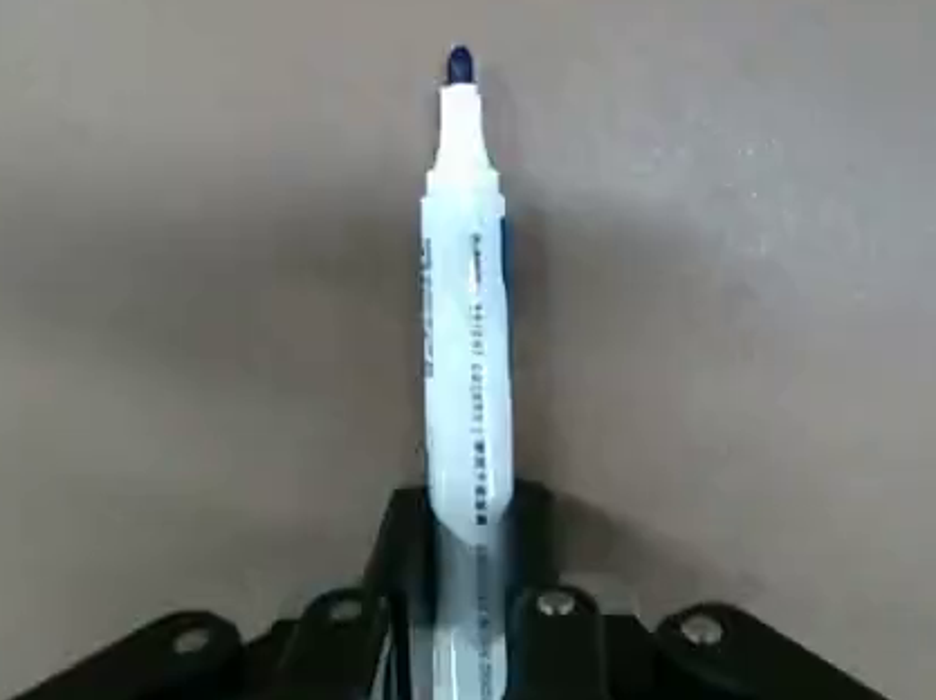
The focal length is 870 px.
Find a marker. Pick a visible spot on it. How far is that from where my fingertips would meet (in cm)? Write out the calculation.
Where the fingertips would meet: pixel (478, 528), depth: about 15.6 cm
Marker: pixel (465, 297), depth: about 14.2 cm
Forward = object depth - fingertip depth = 14.2 - 15.6 = -1.4 cm
Right of the fingertips: about -0.1 cm
Down from the fingertips: about -4.3 cm
Distance = sqrt(forward^2 + right^2 + down^2) = sqrt((-1.4)^2 + (-0.1)^2 + (-4.3)^2) = 4.5 cm
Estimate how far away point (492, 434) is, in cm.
14.1
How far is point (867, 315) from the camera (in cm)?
15.3
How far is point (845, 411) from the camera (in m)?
0.154
